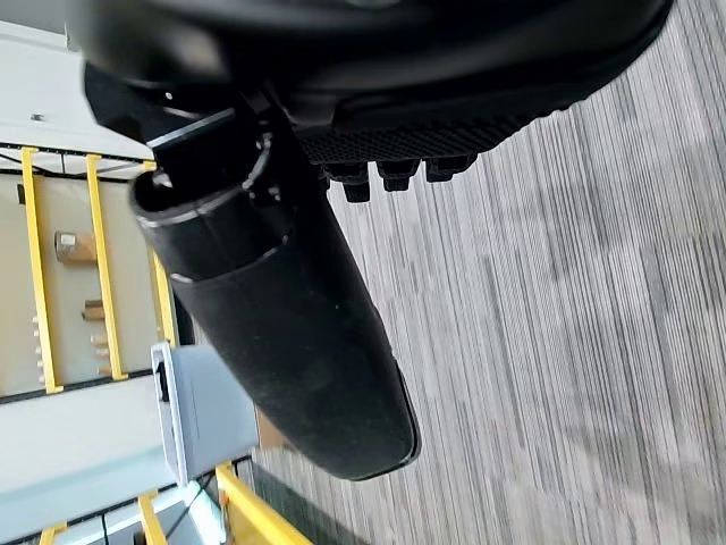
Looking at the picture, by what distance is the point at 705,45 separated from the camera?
17.24 inches

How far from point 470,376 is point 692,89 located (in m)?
0.61

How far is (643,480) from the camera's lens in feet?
1.72

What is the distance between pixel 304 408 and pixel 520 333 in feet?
2.26

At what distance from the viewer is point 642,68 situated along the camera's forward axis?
19.52 inches

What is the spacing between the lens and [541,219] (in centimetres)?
63.0

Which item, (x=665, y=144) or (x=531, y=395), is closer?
(x=665, y=144)

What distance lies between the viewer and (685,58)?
1.489ft

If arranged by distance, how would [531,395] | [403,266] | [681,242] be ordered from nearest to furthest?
[681,242]
[531,395]
[403,266]

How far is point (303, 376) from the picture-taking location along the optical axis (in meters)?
0.07

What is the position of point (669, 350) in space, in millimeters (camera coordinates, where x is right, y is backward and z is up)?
(452, -494, -98)

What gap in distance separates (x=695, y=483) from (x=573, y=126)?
1.876 ft

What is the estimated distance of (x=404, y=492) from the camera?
97.0 cm

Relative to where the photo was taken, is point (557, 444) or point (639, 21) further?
point (557, 444)

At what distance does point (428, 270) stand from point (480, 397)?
12.55 inches

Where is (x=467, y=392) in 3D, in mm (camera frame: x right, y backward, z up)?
(247, -782, -250)

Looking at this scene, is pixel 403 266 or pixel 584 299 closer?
pixel 584 299

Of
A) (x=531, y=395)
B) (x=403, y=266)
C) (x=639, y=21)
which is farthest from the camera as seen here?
(x=403, y=266)

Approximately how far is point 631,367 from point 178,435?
1274mm

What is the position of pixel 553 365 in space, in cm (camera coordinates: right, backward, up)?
(35.5, -62.7, -15.0)

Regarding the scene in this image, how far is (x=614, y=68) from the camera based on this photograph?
0.05m

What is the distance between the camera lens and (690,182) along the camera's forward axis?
466mm

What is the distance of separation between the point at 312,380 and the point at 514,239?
0.69 m
